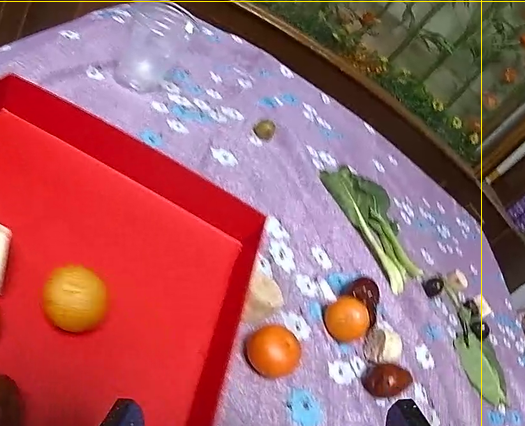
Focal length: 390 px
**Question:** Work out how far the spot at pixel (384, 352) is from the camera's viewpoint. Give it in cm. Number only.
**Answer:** 28.0

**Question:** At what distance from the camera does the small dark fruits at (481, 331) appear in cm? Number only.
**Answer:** 43.1

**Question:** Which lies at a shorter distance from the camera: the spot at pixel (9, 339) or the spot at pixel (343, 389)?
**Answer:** spot at pixel (9, 339)

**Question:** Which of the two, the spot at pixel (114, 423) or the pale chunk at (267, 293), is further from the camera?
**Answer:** pale chunk at (267, 293)

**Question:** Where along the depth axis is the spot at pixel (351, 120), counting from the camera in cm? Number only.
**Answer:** 70.7

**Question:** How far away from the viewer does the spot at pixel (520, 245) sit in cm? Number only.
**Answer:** 146.2

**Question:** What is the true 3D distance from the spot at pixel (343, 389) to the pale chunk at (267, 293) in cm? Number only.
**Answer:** 9.2

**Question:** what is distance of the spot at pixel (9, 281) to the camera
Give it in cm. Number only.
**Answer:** 17.5

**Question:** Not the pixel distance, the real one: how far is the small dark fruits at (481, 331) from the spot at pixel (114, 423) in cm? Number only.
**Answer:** 48.0

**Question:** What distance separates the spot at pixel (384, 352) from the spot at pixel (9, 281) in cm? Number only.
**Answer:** 26.4

